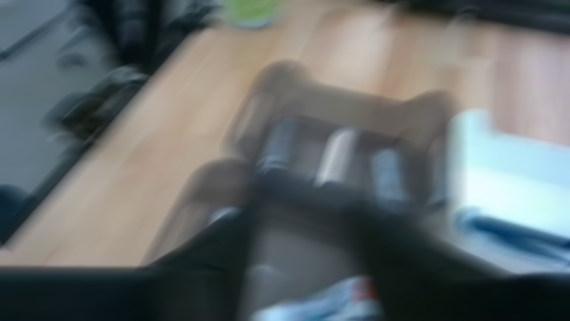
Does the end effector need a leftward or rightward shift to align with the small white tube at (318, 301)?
Right, no doubt.
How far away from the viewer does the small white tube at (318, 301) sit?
Estimated at 25 cm.
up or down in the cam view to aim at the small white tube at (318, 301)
Down, as the camera sees it.
